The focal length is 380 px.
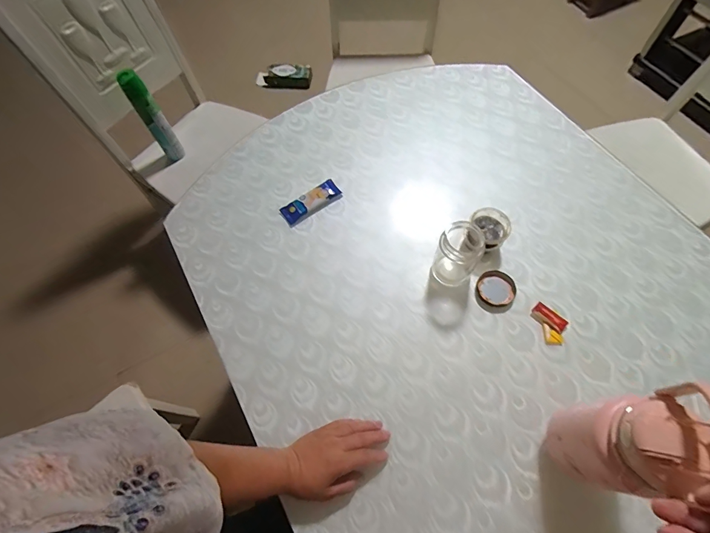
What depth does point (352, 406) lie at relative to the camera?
58.3 cm

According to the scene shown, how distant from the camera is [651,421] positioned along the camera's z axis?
14.15 inches

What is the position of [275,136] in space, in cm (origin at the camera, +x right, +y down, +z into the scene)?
(-17.6, -28.7, 84.9)

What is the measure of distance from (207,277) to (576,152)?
784 mm

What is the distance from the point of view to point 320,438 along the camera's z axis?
0.539 meters

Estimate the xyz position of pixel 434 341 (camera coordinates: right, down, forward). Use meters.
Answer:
(0.128, 0.120, 0.619)

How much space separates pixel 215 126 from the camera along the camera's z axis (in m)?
1.350

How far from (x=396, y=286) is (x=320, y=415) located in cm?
24.5

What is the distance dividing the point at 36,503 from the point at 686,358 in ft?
2.606

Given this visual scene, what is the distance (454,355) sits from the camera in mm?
609

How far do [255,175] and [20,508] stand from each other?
650mm

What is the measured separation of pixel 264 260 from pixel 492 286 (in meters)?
0.405

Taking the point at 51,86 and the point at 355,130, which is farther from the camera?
the point at 51,86

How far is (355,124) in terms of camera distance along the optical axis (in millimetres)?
860

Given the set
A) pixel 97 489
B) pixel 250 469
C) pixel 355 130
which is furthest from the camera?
pixel 355 130

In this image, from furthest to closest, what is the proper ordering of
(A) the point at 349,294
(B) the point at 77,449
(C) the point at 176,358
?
1. (C) the point at 176,358
2. (A) the point at 349,294
3. (B) the point at 77,449

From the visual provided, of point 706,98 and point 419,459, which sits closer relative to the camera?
point 419,459

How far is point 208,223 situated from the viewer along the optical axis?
0.743m

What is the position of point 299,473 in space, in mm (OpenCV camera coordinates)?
(-72, 266, 493)

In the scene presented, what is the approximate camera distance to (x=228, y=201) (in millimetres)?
776

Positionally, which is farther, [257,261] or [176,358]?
[176,358]

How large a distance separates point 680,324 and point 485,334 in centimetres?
31.3

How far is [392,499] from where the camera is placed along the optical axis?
1.754 ft
